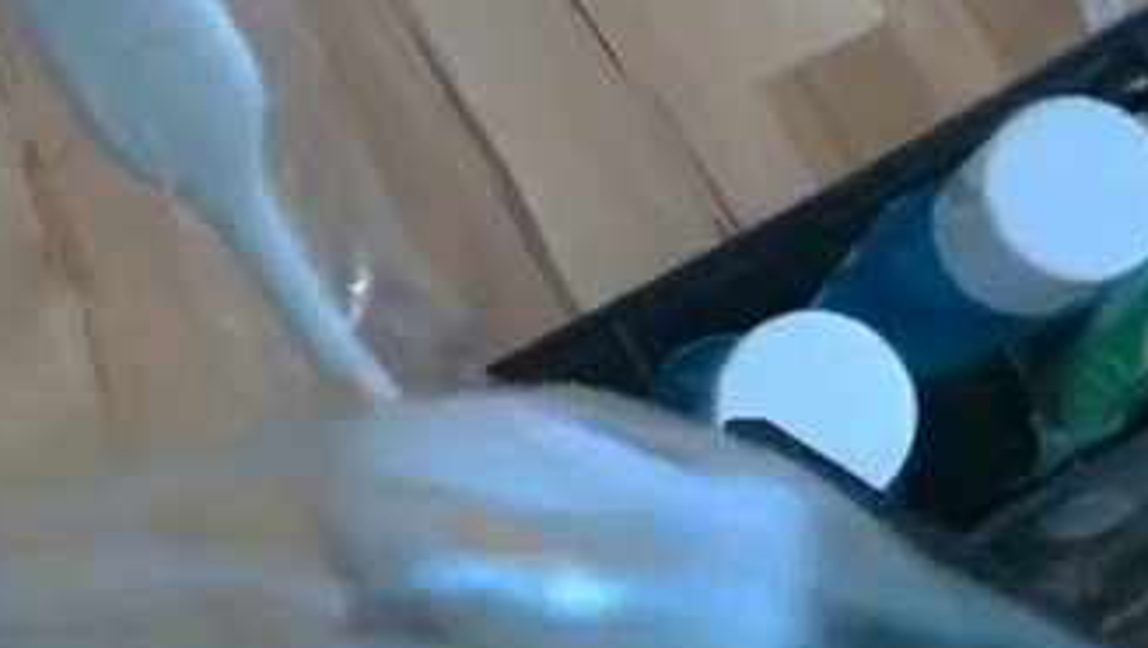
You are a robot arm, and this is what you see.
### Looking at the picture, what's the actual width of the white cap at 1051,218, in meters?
0.027

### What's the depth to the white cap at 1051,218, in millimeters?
128

